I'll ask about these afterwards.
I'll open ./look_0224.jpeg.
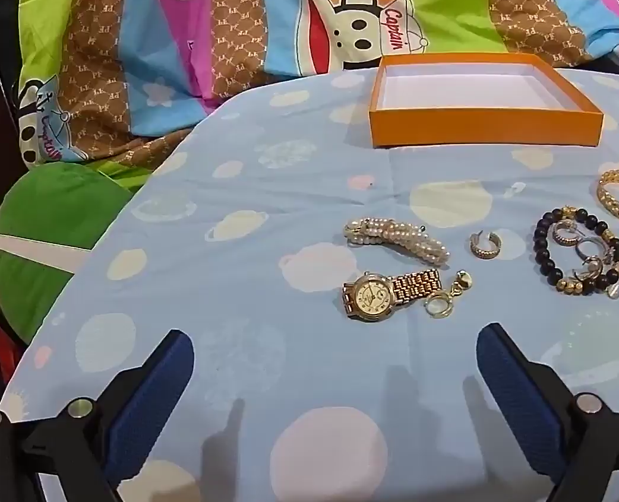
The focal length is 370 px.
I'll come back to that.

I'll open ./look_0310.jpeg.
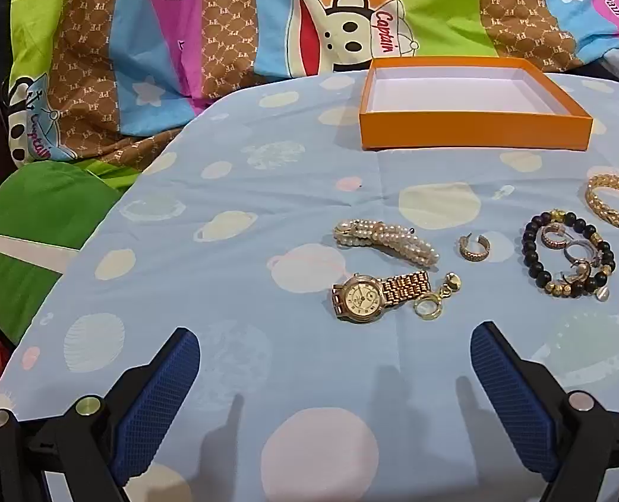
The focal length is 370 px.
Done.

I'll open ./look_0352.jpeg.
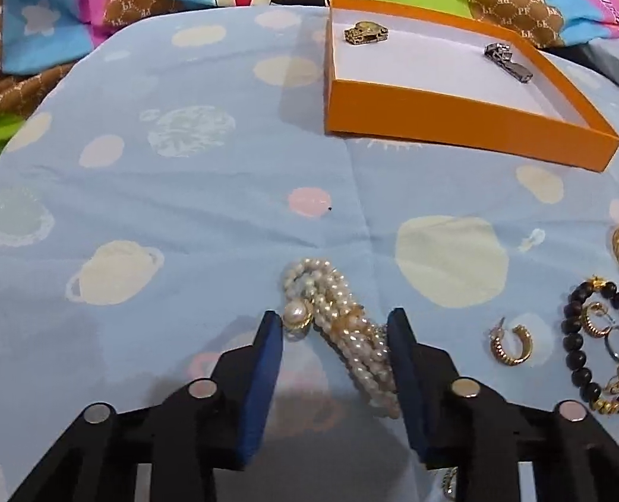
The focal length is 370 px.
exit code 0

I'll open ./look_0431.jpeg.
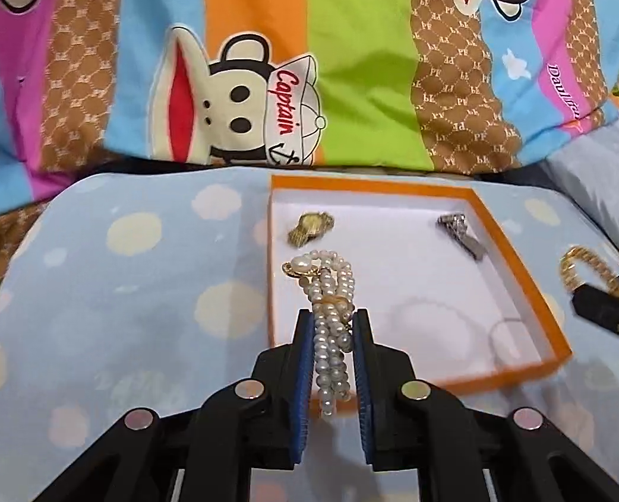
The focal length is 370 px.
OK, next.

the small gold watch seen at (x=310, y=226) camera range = 302 millimeters
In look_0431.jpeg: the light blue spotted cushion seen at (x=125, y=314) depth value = 235 millimeters
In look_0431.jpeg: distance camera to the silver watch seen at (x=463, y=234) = 324 millimeters
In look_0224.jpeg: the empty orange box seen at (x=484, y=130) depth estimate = 257 millimeters
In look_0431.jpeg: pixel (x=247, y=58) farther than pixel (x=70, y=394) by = 194 millimeters
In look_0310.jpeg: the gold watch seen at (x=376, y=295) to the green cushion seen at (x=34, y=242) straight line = 473 millimeters
